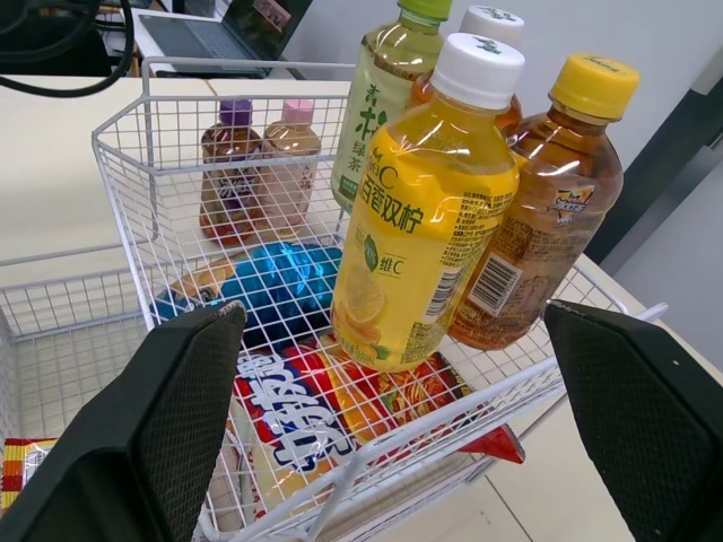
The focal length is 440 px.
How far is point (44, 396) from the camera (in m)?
0.34
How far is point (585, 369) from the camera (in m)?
0.09
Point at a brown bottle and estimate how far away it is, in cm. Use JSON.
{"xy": [554, 215], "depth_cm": 21.1}
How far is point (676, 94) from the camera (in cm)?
66.7
